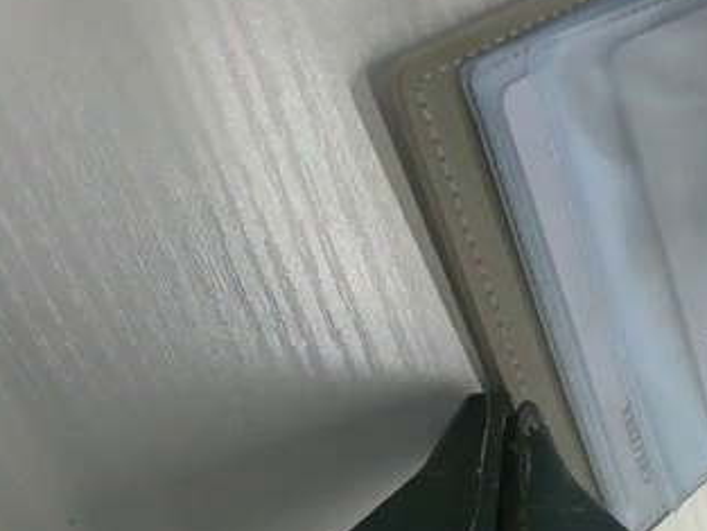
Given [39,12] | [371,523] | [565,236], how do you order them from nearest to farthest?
[371,523] < [39,12] < [565,236]

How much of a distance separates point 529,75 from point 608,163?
0.067 ft

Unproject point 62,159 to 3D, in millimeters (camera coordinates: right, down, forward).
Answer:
(-36, -13, 118)

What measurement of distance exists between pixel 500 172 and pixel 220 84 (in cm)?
4.4

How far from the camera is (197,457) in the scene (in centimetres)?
12.9

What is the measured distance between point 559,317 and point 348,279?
0.038 metres

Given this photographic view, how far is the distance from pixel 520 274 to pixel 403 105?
0.034 m

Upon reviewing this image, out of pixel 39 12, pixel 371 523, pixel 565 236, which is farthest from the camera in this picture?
pixel 565 236

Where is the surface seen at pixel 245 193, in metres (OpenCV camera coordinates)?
(-0.015, -0.010, 0.129)

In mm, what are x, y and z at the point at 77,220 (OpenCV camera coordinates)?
(-34, -6, 119)

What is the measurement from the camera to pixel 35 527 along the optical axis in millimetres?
120

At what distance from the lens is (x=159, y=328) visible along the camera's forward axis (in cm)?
12.5

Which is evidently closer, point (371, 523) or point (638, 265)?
point (371, 523)

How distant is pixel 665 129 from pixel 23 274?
0.330 ft

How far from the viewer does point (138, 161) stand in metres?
0.122

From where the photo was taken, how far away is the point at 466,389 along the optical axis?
0.149 m

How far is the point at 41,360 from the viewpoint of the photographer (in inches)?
4.67

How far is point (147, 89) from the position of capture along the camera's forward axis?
12.2 centimetres

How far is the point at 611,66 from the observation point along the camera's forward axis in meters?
0.140

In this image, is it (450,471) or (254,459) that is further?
(254,459)

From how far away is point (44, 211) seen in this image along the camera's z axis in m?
0.118

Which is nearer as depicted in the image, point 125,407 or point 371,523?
point 371,523
